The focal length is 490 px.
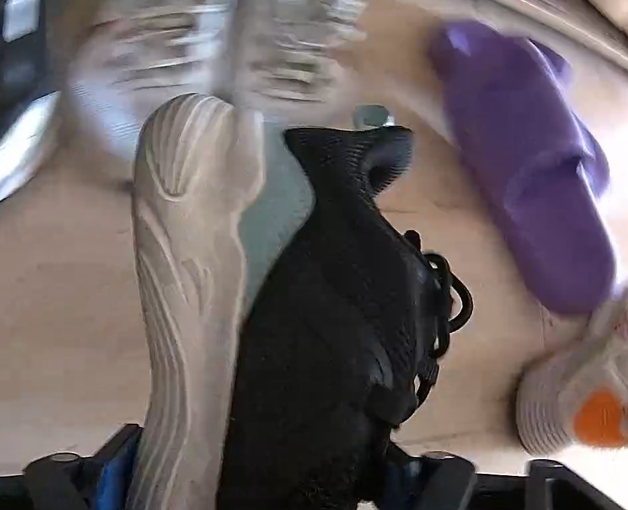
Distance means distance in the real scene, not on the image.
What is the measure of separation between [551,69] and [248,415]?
39.2cm

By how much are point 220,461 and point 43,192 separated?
0.854 ft

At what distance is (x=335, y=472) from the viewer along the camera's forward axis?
0.332ft

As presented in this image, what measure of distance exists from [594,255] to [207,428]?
38.6cm

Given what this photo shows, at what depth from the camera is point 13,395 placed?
254 mm

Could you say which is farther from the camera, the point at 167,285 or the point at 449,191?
the point at 449,191

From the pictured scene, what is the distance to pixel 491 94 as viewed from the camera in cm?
37.0

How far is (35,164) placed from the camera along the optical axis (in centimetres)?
26.9

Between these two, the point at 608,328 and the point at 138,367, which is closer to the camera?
the point at 138,367

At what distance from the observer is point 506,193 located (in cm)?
36.9

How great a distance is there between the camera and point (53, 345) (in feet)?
0.889

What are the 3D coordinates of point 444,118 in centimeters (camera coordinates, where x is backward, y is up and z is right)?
(-42.9, 12.5, 12.0)

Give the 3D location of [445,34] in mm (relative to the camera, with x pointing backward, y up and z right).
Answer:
(-431, 212, 130)

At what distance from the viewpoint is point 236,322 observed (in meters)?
0.113

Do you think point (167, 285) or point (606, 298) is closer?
point (167, 285)

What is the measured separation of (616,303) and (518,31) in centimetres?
32.9

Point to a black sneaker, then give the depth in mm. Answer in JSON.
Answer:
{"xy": [332, 327], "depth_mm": 114}

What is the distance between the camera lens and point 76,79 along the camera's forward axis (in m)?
0.279
